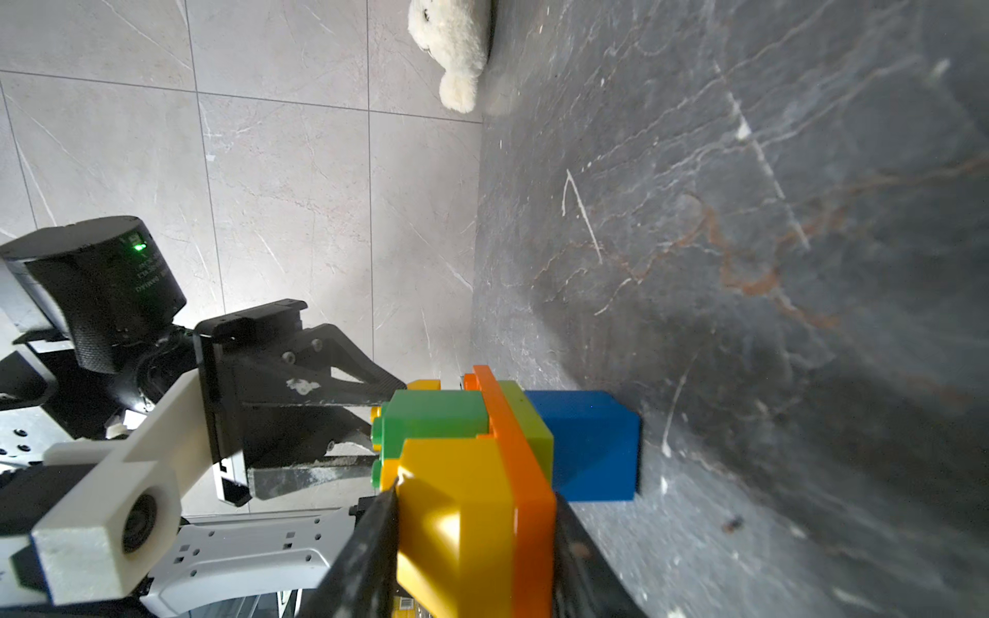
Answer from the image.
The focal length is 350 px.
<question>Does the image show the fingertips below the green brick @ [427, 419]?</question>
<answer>Yes.</answer>
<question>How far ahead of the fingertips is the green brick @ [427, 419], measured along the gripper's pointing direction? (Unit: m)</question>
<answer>Approximately 0.029 m.</answer>
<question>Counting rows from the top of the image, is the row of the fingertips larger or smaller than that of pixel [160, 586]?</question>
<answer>Smaller.</answer>
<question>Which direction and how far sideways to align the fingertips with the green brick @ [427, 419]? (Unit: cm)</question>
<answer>Left: 1.8 cm.</answer>
